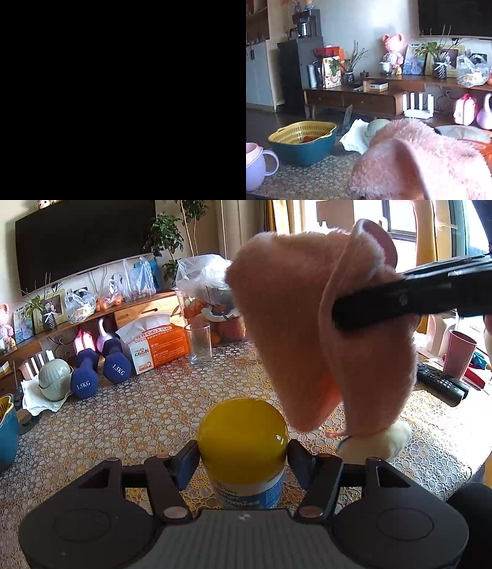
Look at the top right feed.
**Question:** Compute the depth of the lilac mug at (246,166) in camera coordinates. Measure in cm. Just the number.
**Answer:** 49.6

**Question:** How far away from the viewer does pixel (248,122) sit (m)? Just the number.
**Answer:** 2.916

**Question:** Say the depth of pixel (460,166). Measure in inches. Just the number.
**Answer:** 4.4

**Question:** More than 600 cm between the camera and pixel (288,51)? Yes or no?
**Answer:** No

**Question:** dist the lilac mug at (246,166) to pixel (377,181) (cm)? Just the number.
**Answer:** 48.2

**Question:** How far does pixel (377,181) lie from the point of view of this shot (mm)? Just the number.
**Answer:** 112

